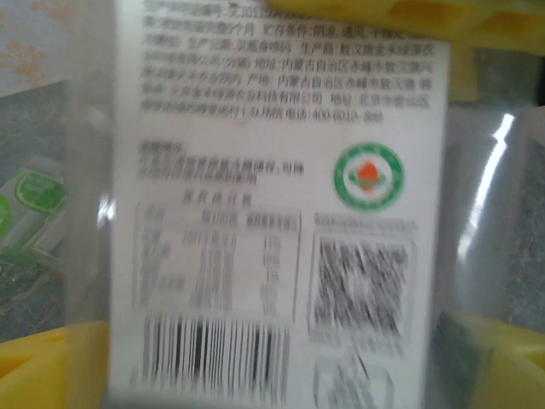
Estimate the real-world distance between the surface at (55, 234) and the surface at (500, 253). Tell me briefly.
Approximately 48.7 cm.

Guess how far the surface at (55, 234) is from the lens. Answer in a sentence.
I'd say 31.6 cm.

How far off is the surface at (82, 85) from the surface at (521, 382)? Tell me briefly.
~57.0 cm

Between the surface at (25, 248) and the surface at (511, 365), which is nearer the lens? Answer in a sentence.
The surface at (511, 365) is closer to the camera.

